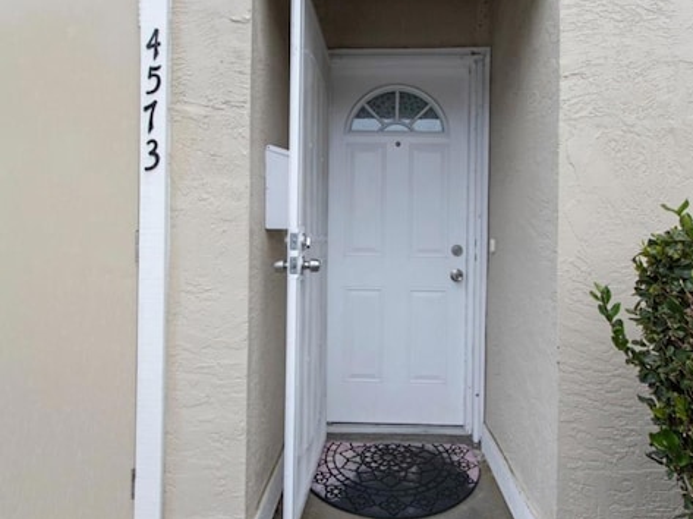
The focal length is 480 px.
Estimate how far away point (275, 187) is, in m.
1.834
